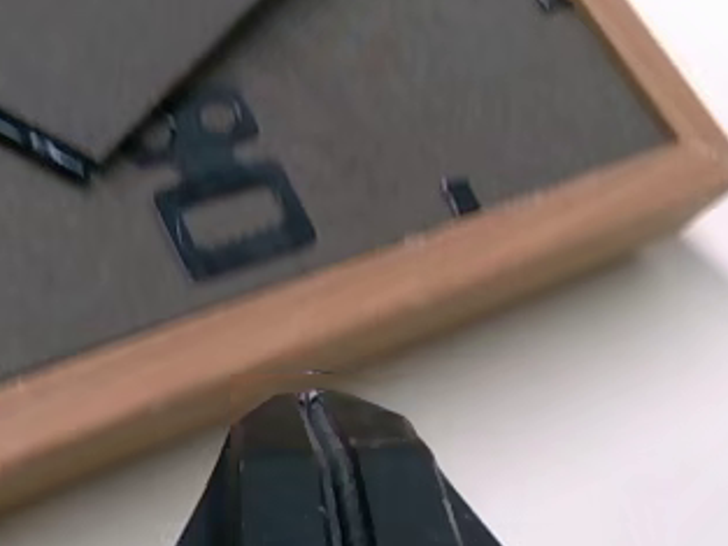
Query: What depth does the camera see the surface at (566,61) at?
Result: Approximately 20 cm.
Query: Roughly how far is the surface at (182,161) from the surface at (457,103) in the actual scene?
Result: Approximately 6 cm.
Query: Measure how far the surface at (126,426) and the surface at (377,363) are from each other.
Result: Approximately 5 cm.
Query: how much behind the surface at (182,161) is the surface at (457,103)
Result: Approximately 3 cm.
